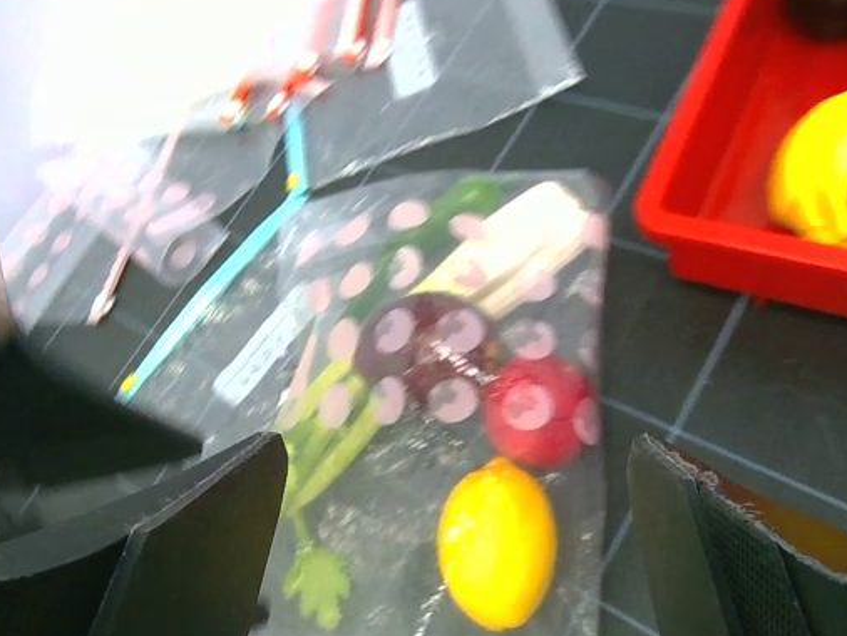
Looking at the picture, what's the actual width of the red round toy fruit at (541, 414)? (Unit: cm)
6 cm
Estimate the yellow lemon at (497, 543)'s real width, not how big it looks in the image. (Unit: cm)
6 cm
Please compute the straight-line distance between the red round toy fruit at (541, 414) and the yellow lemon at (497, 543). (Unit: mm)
70 mm
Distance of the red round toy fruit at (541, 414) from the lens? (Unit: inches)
14 in
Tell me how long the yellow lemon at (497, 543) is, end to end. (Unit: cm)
9 cm
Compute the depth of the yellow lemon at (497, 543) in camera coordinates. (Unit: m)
0.33 m
